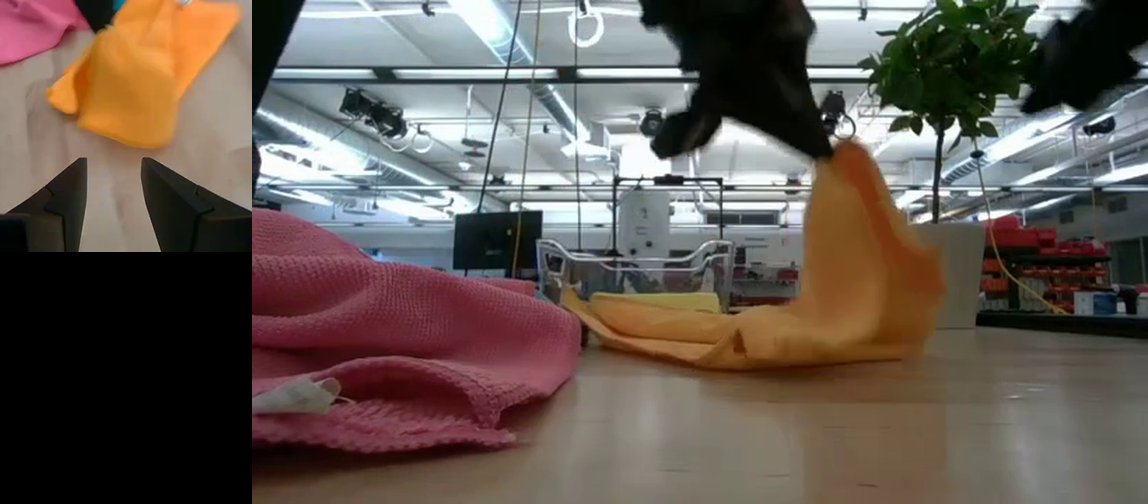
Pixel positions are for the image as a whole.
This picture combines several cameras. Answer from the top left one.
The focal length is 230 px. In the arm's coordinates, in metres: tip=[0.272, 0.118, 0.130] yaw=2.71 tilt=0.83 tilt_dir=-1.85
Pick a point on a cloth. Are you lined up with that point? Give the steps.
Cloth: pixel (144, 84)
Going straight down, the gripper lands at: (129, 205)
Gap right in the picture: about 0.021 m
Gap up in the picture: about 0.090 m
Picture right, in the arm's axes = (cos(yaw), sin(yaw)) = (cos(2.71), sin(2.71)) = (-0.908, 0.418)
Picture up, in the arm's axes = (-sin(yaw), cos(yaw)) = (-0.418, -0.908)
Move = gap right * picture right + gap up * picture up = 0.021 * (-0.908, 0.418) + 0.090 * (-0.418, -0.908) = (-0.057, -0.073) m
Goal = tip + move = (0.272, 0.118) + (-0.057, -0.073) = (0.215, 0.045) m
Length of the move = sqrt((-0.057)^2 + (-0.073)^2) = 0.093 m
Lined up (within 0.02 m)? 0.093 >= 0.02, so no
